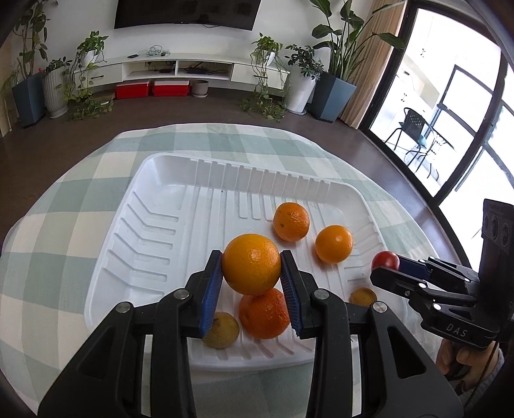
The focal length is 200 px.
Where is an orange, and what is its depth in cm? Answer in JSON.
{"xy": [250, 258], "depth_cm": 10.4}
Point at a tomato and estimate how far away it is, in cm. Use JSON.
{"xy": [386, 258], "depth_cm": 14.7}
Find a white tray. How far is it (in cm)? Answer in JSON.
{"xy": [182, 208], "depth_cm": 19.6}
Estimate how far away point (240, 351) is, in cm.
11.8
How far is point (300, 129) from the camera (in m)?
1.651
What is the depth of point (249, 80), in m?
1.528
